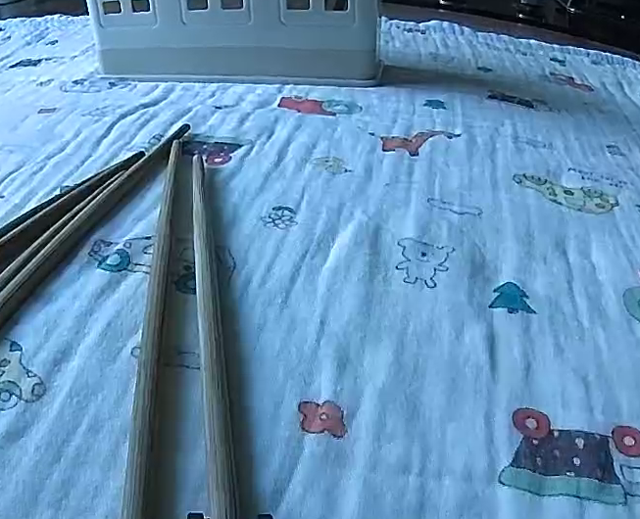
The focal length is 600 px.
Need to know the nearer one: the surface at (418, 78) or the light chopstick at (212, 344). The light chopstick at (212, 344).
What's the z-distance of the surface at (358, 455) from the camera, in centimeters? 14.2 centimeters.
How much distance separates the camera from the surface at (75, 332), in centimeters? 17.3 centimeters.
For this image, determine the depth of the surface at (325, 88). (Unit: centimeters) 36.1 centimeters.
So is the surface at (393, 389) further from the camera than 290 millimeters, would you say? No.
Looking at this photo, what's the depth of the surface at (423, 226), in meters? 0.229 meters.
